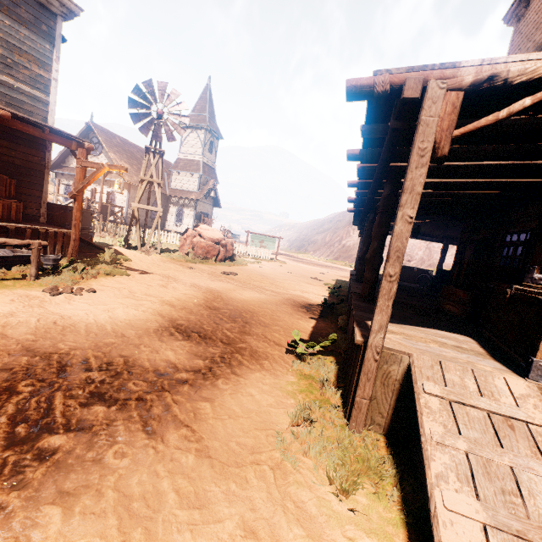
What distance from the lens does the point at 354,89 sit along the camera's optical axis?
2.77 meters

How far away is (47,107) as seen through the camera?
8.90m

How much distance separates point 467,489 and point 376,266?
417cm

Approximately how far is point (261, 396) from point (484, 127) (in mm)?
3522

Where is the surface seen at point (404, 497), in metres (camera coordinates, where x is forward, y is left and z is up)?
(2.17, -1.07, -1.81)

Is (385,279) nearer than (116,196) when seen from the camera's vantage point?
Yes

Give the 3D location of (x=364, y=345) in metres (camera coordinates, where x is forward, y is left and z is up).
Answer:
(2.91, -1.01, -0.80)

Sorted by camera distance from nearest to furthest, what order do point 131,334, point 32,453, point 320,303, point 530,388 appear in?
1. point 32,453
2. point 530,388
3. point 131,334
4. point 320,303

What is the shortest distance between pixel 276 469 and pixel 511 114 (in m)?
3.62

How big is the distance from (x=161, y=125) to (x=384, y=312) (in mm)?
15123

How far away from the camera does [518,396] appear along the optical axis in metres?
2.40

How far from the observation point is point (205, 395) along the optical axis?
10.1 feet

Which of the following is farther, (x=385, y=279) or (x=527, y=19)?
(x=527, y=19)

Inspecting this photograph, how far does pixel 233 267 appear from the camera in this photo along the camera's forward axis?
50.0ft

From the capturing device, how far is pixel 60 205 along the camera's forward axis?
33.5 feet

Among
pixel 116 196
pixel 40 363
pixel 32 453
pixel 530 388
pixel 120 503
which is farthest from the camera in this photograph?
pixel 116 196

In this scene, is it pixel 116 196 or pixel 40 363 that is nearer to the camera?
pixel 40 363

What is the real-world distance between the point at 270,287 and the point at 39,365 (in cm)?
823

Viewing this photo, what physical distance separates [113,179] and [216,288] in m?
25.0

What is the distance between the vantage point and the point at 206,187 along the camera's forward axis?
32.3 m

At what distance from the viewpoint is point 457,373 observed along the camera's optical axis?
2.59m

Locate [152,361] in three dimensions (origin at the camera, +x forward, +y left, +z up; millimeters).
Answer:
(3629, 1582, -1208)

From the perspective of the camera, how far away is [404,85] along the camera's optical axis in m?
2.58
